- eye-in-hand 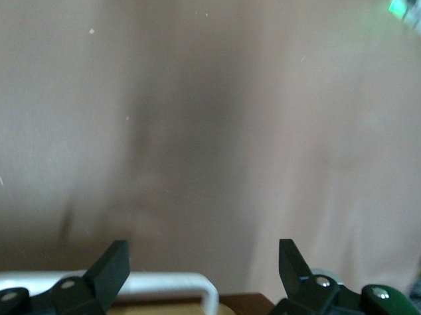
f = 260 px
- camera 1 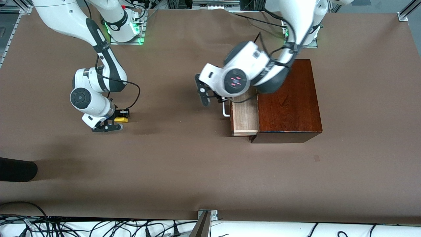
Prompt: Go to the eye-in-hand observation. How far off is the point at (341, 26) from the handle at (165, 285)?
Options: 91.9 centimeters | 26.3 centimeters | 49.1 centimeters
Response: 49.1 centimeters

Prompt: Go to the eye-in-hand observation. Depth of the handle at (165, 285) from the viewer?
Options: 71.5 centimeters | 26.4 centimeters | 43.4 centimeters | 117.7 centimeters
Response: 26.4 centimeters

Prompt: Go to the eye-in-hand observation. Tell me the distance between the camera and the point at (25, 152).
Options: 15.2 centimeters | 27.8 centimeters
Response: 27.8 centimeters

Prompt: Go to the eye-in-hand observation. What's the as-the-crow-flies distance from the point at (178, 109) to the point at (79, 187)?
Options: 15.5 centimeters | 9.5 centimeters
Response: 15.5 centimeters

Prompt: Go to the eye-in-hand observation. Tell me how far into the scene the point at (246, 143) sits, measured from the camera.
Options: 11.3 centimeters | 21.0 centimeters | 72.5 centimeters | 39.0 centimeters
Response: 39.0 centimeters

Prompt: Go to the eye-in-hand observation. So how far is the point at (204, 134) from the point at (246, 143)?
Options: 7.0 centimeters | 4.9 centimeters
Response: 7.0 centimeters

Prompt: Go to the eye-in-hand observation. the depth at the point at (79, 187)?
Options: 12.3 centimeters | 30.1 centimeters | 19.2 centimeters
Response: 30.1 centimeters

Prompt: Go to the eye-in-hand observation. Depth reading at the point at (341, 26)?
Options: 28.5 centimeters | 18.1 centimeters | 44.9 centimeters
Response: 44.9 centimeters

